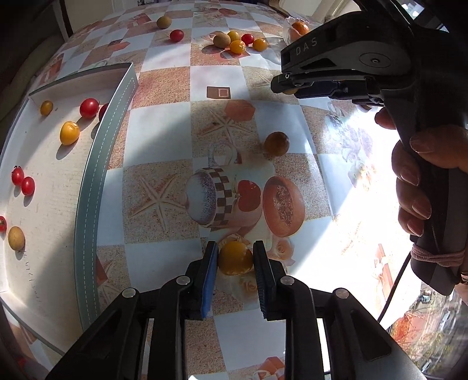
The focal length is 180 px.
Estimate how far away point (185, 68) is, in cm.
17.1
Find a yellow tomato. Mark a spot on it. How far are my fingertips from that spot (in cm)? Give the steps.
Where the fingertips would meet: pixel (235, 246), depth ≈ 13.1 cm
Yellow tomato: pixel (235, 259), depth ≈ 11.1 cm
Ahead = object depth - fingertip depth = 11.1 - 13.1 = -2.0 cm
Right of the fingertips ≈ 0.0 cm
Down from the fingertips ≈ 0.3 cm
Straight-line distance = √(ahead² + right² + down²) = √((-2.0)² + 0.0² + 0.3²) = 2.0 cm
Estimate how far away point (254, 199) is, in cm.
15.1
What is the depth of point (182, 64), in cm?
17.2
